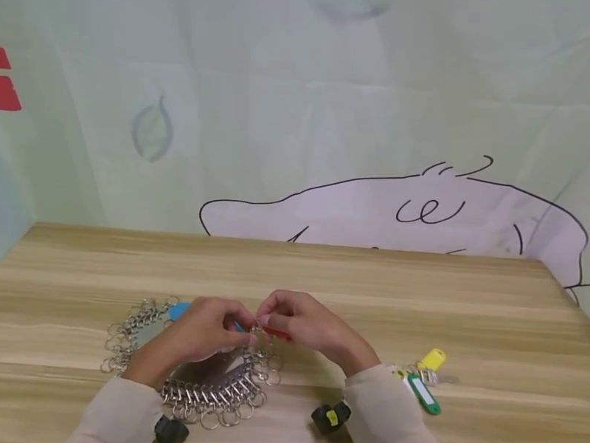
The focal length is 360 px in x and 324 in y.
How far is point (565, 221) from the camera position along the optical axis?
0.700 metres

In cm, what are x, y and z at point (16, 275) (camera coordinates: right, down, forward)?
(-44.5, 9.5, 52.4)

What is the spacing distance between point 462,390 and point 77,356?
1.707ft

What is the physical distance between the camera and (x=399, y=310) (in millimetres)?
612

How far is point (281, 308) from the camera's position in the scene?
49.4cm

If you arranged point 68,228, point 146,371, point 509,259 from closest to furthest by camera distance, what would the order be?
point 146,371 → point 68,228 → point 509,259

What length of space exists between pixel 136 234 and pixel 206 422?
0.380 meters

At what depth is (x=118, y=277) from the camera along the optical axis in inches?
22.01

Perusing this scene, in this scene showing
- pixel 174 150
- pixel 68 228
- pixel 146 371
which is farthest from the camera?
pixel 68 228

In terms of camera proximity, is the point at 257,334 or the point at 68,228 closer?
the point at 257,334

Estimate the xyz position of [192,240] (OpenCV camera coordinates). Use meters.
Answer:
(-0.195, 0.040, 0.665)

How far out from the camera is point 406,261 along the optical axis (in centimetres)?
70.9

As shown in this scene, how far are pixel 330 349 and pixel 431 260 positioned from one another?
380 millimetres

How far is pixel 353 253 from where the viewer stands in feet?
2.321

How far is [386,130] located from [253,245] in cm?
31.8

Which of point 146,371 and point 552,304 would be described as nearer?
point 146,371

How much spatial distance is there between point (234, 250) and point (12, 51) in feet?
1.540

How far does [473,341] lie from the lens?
593 mm

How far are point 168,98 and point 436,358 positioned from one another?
1.867ft

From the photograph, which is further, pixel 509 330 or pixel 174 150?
pixel 509 330

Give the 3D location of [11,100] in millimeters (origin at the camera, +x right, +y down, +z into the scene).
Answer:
(-416, -198, 479)

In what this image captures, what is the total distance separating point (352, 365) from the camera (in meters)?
0.416

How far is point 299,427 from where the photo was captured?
1.449 ft
